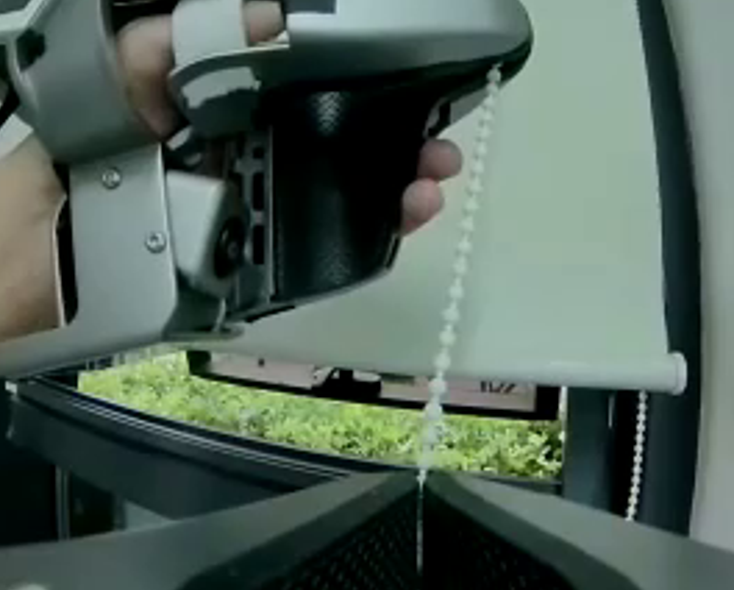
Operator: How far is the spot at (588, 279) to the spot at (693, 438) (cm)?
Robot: 12.1 cm
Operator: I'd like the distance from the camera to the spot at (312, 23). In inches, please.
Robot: About 3.7 in from the camera.
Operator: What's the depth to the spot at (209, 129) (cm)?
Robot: Close to 12.0 cm.
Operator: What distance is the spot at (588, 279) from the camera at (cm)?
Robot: Close to 22.7 cm.
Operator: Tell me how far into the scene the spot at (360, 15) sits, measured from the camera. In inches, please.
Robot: The spot at (360, 15) sits about 3.7 in away.
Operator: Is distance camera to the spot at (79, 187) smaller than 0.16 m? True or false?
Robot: true
